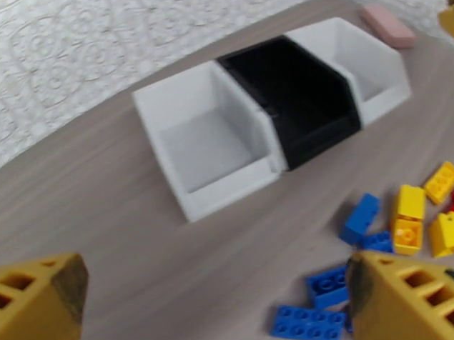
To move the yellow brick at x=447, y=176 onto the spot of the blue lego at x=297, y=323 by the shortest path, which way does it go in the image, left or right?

Left

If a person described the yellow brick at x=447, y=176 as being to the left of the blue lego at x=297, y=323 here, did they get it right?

No

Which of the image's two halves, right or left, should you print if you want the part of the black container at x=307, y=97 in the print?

Right

